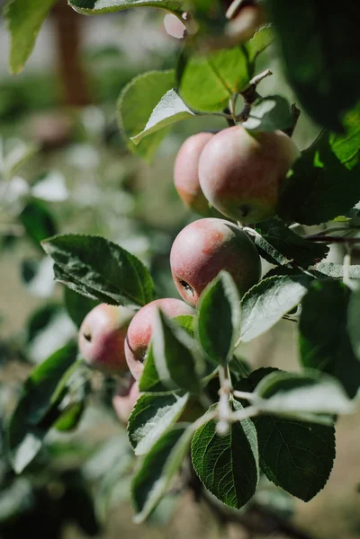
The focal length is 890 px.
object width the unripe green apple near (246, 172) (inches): 2.4
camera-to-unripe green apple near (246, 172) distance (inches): 21.7
